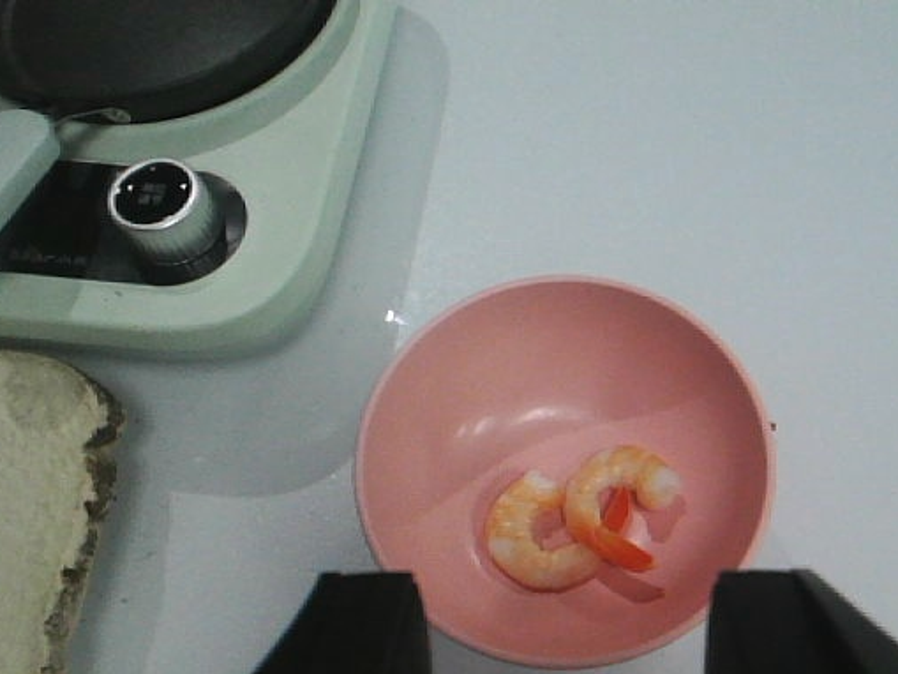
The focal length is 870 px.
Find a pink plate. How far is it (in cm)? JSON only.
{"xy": [542, 371], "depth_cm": 33.3}
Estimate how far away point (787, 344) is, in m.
0.36
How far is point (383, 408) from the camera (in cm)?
29.3
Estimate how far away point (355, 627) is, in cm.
10.0
